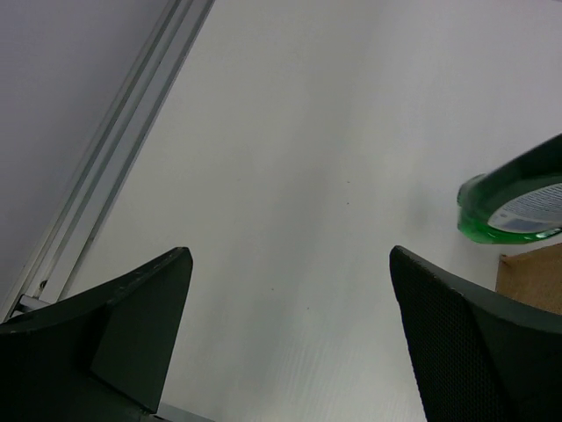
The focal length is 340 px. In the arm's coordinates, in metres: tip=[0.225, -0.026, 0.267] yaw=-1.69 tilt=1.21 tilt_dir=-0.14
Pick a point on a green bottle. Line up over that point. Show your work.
Green bottle: pixel (510, 204)
Spot straight below the gripper: (280, 303)
Error right in the picture ≈ 0.144 m
Error up in the picture ≈ 0.044 m
Picture right, in the arm's axes = (cos(yaw), sin(yaw)) = (cos(-1.69), sin(-1.69)) = (-0.119, -0.993)
Picture up, in the arm's axes = (-sin(yaw), cos(yaw)) = (0.993, -0.119)
Move = error right × picture right + error up × picture up = 0.144 × (-0.119, -0.993) + 0.044 × (0.993, -0.119) = (0.027, -0.148) m
Target = tip + move = (0.225, -0.026) + (0.027, -0.148) = (0.252, -0.174) m
Length of the move = √(0.027² + (-0.148)²) = 0.150 m
Already lined up (within 0.02 m)? 0.150 ≥ 0.02, so no
